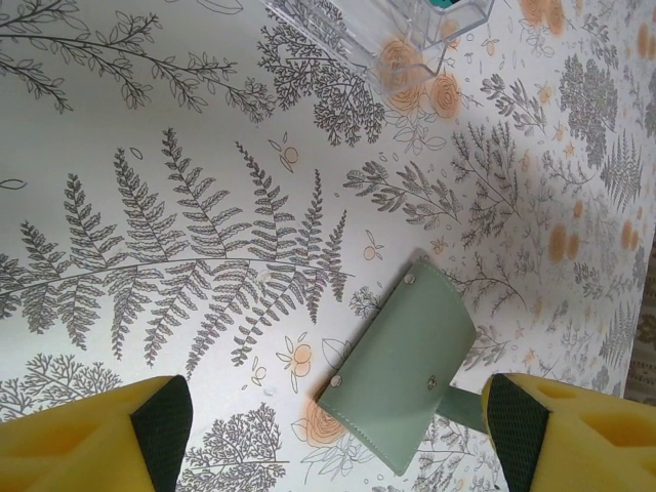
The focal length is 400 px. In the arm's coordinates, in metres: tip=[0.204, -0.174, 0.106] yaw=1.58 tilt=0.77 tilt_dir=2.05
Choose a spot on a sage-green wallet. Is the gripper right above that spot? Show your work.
Sage-green wallet: at (385, 394)
Where the gripper would land: (189, 309)
Offset right in the image ~ 0.098 m
Offset up in the image ~ -0.064 m
Image right, in the arm's axes = (cos(yaw), sin(yaw)) = (cos(1.58), sin(1.58)) = (-0.009, 1.000)
Image up, in the arm's axes = (-sin(yaw), cos(yaw)) = (-1.000, -0.009)
Move = offset right * image right + offset up * image up = 0.098 * (-0.009, 1.000) + (-0.064) * (-1.000, -0.009) = (0.063, 0.099) m
Target = tip + move = (0.204, -0.174) + (0.063, 0.099) = (0.267, -0.075) m
Distance to move = sqrt(0.063**2 + 0.099**2) = 0.117 m
Lined up (within 0.02 m)? 0.117 >= 0.02, so no
